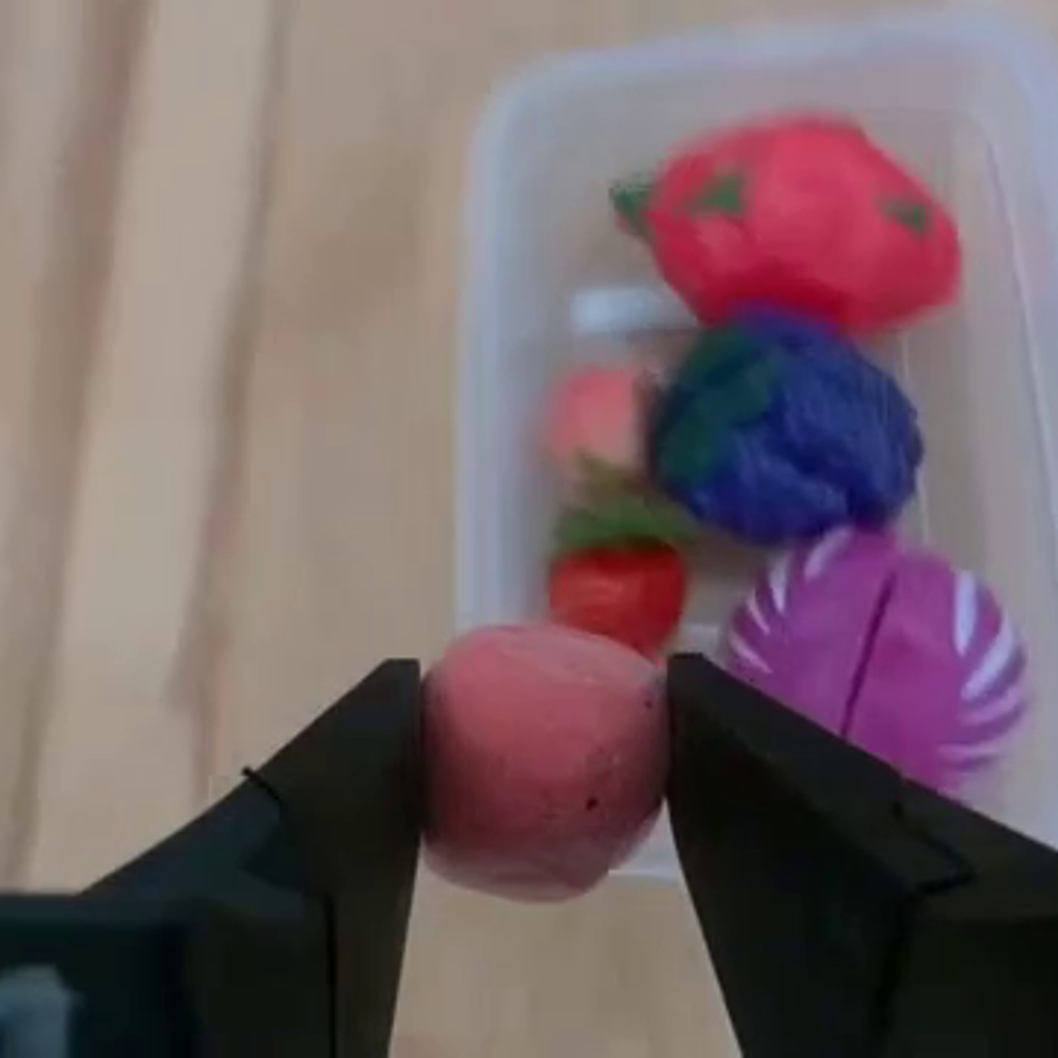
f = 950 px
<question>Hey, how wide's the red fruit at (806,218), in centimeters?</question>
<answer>4.3 centimeters</answer>
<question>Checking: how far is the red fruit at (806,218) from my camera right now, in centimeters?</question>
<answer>19.5 centimeters</answer>
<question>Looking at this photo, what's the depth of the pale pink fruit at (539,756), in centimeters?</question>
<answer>9.4 centimeters</answer>
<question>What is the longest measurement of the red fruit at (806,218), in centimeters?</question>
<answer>6.6 centimeters</answer>
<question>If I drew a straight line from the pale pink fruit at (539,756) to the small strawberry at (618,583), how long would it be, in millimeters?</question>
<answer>110 millimeters</answer>
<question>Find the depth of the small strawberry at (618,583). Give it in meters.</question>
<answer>0.200 meters</answer>
